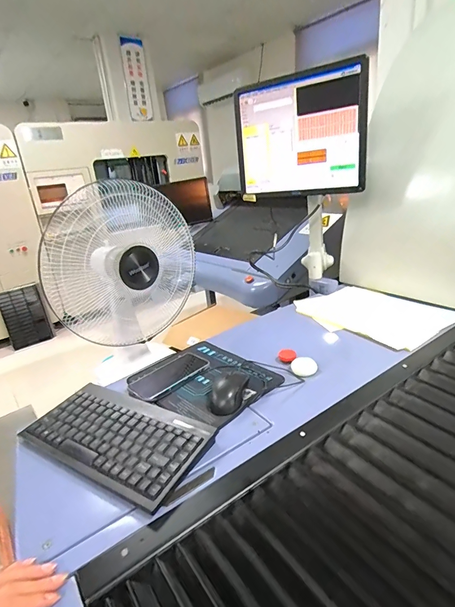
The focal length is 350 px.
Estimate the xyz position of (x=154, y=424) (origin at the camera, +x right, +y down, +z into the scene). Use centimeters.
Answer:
(-11.3, 18.7, 54.3)

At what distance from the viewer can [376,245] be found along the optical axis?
1.04 m

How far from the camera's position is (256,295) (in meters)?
1.77

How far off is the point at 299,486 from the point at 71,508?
0.29 meters

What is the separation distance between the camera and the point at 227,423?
1.867ft

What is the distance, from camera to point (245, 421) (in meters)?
0.57

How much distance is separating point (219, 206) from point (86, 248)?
67.59 inches

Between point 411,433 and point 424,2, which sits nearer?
point 411,433

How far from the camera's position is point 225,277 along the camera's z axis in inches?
83.73

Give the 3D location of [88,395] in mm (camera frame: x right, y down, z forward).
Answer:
(-251, 165, 632)

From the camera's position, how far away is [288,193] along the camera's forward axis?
1.04m

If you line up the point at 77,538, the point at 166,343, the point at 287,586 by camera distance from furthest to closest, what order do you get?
the point at 166,343, the point at 77,538, the point at 287,586

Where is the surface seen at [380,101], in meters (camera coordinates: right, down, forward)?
(0.439, -0.579, 1.008)

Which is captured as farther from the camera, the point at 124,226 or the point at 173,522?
the point at 124,226

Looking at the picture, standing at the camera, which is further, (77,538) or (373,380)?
(373,380)

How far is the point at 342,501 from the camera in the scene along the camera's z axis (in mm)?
437

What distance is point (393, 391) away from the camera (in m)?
0.61

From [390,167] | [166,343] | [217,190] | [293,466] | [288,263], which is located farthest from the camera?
[217,190]

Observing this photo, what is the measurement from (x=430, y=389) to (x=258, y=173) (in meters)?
0.77

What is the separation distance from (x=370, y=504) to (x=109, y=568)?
308 mm

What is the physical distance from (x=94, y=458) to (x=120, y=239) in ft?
2.57

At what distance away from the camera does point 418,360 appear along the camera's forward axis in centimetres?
69.0

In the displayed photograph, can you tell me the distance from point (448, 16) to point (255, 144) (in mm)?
535
